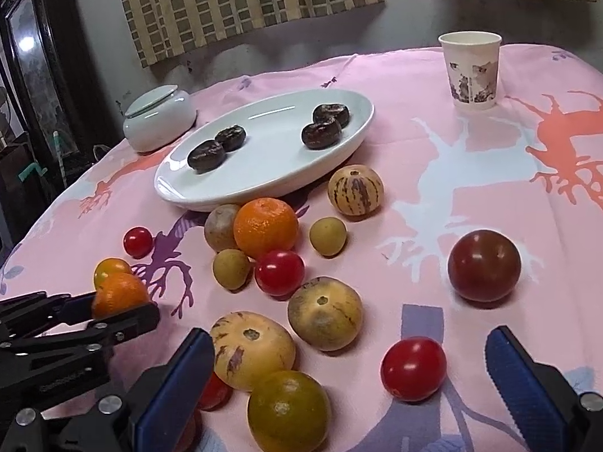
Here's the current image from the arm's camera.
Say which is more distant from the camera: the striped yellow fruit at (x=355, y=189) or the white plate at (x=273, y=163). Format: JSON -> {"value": "white plate"}
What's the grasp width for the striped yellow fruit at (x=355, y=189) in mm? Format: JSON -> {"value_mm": 41}
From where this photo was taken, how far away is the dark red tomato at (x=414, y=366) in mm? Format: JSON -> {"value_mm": 142}
